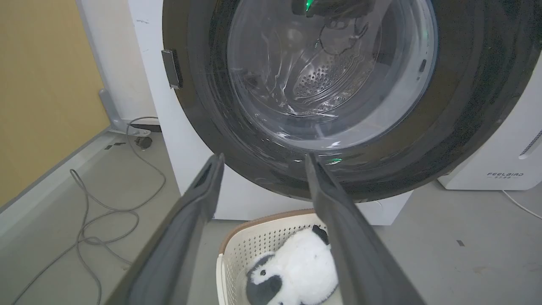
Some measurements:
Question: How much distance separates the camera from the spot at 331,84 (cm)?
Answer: 41.7 cm

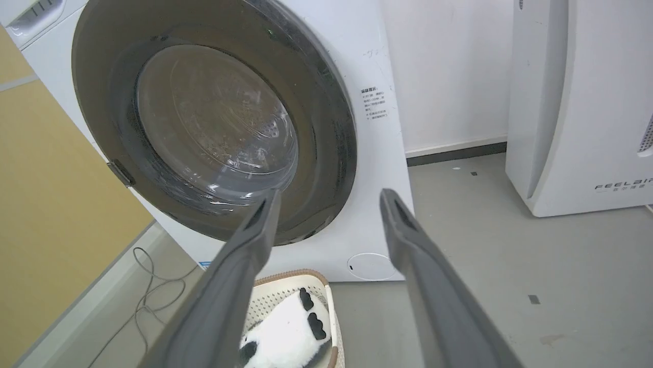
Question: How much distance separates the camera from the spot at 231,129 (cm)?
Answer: 47.4 cm

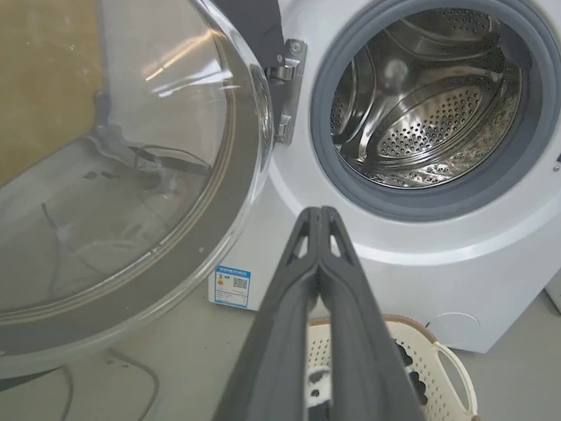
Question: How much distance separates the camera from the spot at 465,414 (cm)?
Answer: 42.5 cm

